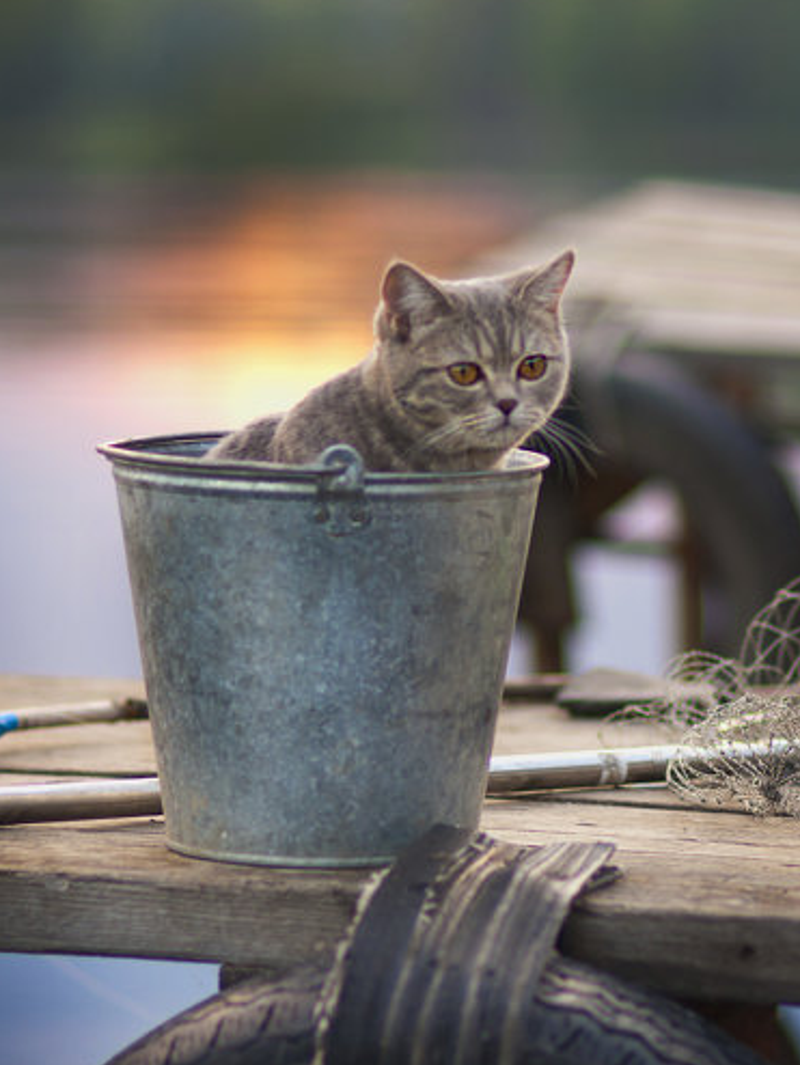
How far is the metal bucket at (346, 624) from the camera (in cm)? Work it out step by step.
Opposite edges: (103, 458), (542, 458)
Actual size ≈ 24.8 cm
Size in the image = 542 − 103 = 439 px
Focal length ≈ 5610 px
Depth = focal length × actual size / size in the image = 5610 × 24.8 / 439 = 316.9 cm
